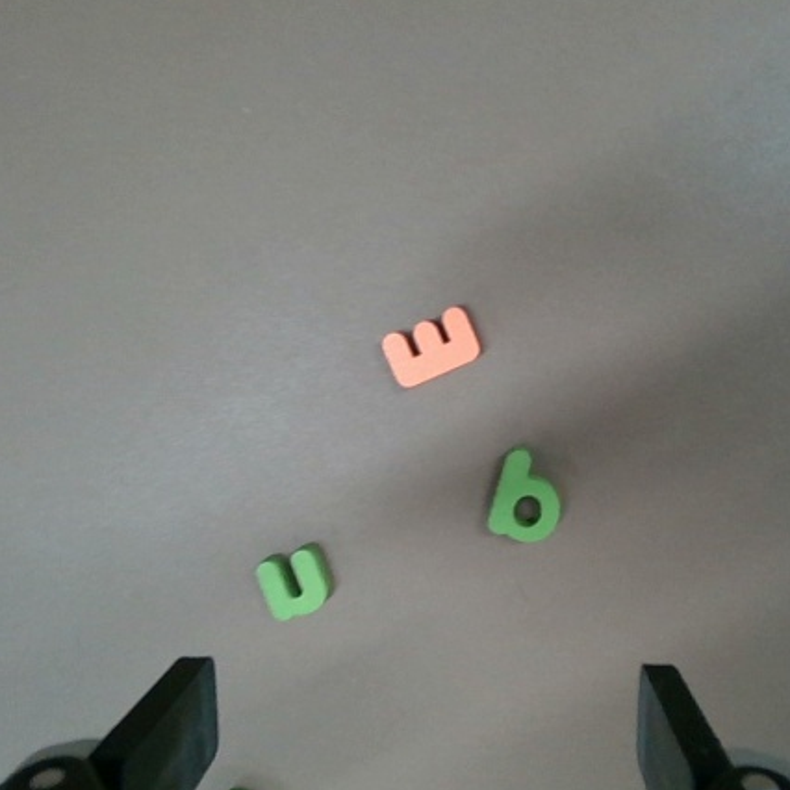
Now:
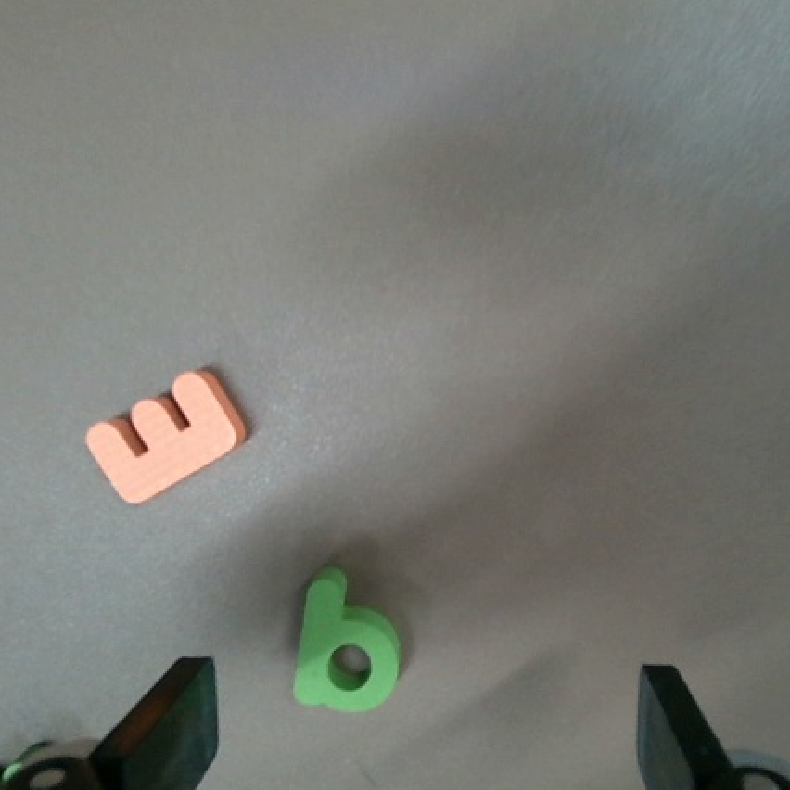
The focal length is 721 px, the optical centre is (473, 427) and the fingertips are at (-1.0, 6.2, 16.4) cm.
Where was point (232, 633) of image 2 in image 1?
[452, 481]
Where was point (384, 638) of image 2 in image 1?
[553, 495]
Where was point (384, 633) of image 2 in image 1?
[553, 491]
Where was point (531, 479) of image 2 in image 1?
[659, 403]
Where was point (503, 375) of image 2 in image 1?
[649, 332]
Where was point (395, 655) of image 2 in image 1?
[558, 507]
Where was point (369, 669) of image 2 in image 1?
[539, 514]
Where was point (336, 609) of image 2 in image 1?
[524, 470]
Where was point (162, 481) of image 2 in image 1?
[425, 375]
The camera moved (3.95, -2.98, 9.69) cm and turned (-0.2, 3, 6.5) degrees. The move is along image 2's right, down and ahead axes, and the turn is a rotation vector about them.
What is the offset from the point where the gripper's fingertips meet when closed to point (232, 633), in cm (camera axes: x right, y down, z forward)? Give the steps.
In image 1: (452, 481)
Lens distortion: small
Without the rotation = (452, 481) rotated by (0.2, -3, -6.5) degrees = (420, 483)
Parallax in x = 420 − 232 = 188 px
Pixels from centre = 420 − 473 = -53 px
Depth = (focal length × move right − pixels from centre × move ahead) / parallax = (721 × 3.95 − (-53) × 9.69) / 188 = (2847.95 − (-513.57)) / 188 = 3361.52 / 188 = 17.9 cm
Right of the camera = (x − centre x) × depth / focal length = (232 − 473) × 17.9 / 721 = -6.0 cm
Down from the camera = (y − centre y) × depth / focal length = (633 − 427) × 17.9 / 721 = 5.1 cm
From the fingertips = (right, down, depth) − fingertips = (-6.0, 5.1, 17.9) − (-1.0, 6.2, 16.4) = (-5.0, -1.1, 1.5) cm
Is that point where the fingertips would close? no
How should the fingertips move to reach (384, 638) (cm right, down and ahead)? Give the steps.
In image 1: (553, 495)
Lens distortion: small
Without the rotation = (553, 495) rotated by (0.2, -3, -6.5) degrees = (522, 485)
Parallax in y = 485 − 638 = -153 px
Pixels from centre = 485 − 427 = 58 px
Depth = (focal length × move down − pixels from centre × move ahead) / parallax = (721 × (-2.98) − 58 × 9.69) / (-153) = (-2148.58 − 562.02) / (-153) = -2710.6 / (-153) = 17.7 cm
Right of the camera = (x − centre x) × depth / focal length = (384 − 473) × 17.7 / 721 = -2.2 cm
Down from the camera = (y − centre y) × depth / focal length = (638 − 427) × 17.7 / 721 = 5.2 cm
From the fingertips = (right, down, depth) − fingertips = (-2.2, 5.2, 17.7) − (-1.0, 6.2, 16.4) = (-1.2, -1.0, 1.3) cm
Is that point where the fingertips would close? maybe
